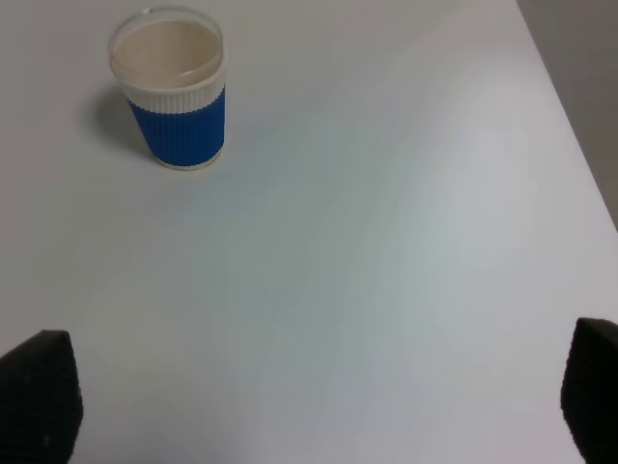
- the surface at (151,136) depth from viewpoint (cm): 44
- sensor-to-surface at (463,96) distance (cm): 54
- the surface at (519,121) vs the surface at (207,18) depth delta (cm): 11
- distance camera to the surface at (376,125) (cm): 51
